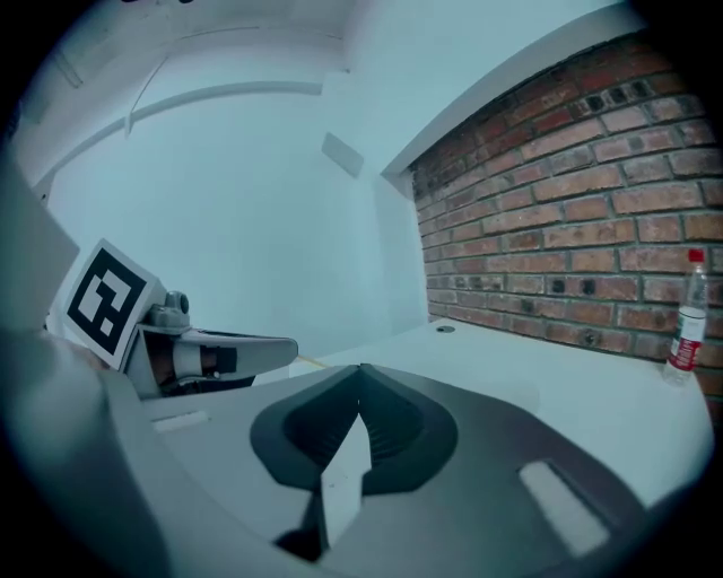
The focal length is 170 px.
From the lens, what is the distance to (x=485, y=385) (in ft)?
0.823

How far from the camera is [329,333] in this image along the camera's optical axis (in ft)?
2.413

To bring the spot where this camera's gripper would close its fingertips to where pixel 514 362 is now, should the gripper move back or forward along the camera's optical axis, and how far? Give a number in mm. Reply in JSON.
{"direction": "forward", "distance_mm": 174}

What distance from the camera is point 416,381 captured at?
0.263ft

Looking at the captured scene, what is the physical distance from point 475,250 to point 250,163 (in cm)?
99.3

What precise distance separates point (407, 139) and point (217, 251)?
2.780ft

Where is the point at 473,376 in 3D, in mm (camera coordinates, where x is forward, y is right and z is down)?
(285, 225, 181)

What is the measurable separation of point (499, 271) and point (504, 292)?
0.064m

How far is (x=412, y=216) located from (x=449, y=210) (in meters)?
0.186

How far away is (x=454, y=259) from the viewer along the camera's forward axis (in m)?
0.565

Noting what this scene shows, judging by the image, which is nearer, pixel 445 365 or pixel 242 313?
pixel 445 365

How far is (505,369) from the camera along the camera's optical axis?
27.2 cm

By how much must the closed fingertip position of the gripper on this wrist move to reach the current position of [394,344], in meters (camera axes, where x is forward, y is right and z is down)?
(0.395, 0.107, 0.125)

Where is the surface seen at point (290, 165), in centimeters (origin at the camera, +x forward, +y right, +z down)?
(65.4, -32.8, -55.9)

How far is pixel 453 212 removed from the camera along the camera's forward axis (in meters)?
0.531

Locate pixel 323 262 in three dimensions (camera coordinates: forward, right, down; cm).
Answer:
(71.7, -16.5, -10.4)

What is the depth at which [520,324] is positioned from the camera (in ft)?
1.221

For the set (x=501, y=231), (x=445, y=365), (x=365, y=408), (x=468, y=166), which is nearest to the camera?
(x=365, y=408)

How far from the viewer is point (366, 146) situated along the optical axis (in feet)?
2.037

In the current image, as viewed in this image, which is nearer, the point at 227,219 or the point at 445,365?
the point at 445,365

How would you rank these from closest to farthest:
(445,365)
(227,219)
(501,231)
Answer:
(445,365) → (501,231) → (227,219)

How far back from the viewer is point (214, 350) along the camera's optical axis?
0.295ft

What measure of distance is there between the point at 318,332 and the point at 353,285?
0.261 meters

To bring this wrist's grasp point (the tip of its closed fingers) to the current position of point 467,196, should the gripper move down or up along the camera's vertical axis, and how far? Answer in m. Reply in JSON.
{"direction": "up", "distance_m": 0.347}

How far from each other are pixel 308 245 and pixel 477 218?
2.085 ft

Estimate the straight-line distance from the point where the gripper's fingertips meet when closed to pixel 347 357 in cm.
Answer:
39.0

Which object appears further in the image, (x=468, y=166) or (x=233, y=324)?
(x=233, y=324)
